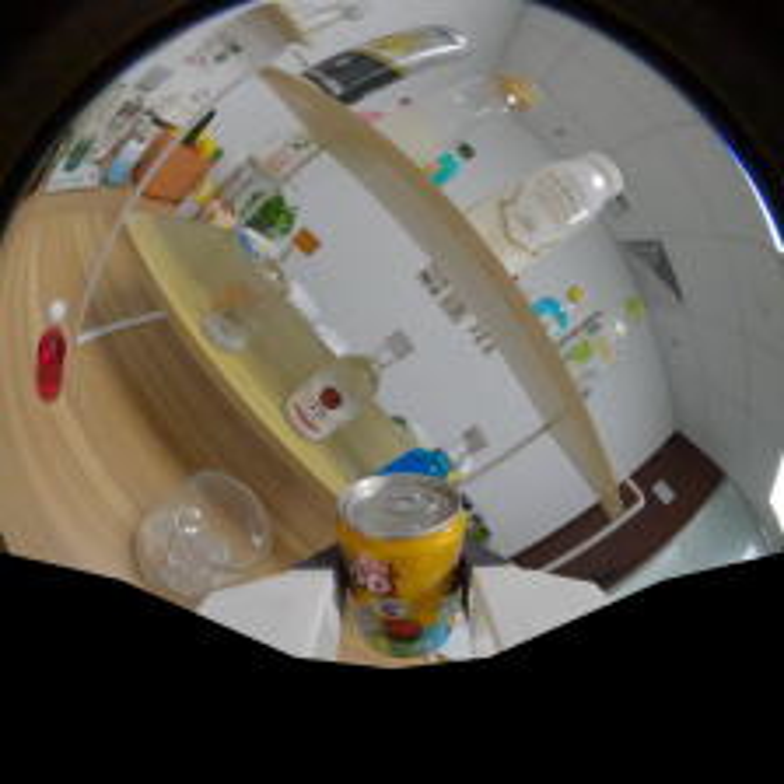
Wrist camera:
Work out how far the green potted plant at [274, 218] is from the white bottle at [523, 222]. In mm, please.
Roughly 1342 millimetres.
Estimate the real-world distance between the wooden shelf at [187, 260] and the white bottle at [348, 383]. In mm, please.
Roughly 184 millimetres.
